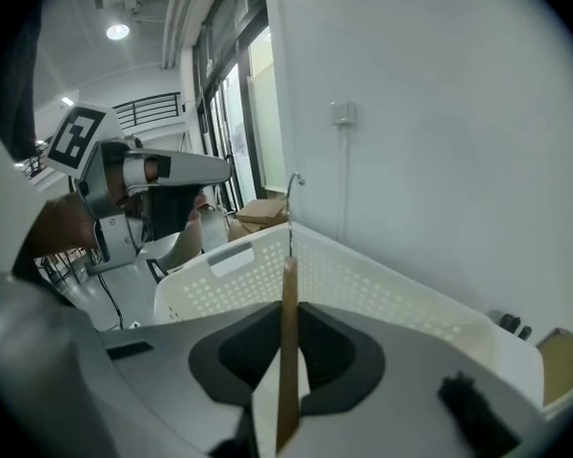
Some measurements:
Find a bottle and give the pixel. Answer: Not found.
Tell me the distance between the point at column 333, row 232 and the point at column 348, row 213. I need it in millimetres. Answer: About 151 mm.
Give a pixel on any container, and its distance along the optical axis in millimetres. Answer: column 370, row 281, 181 mm
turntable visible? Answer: No.
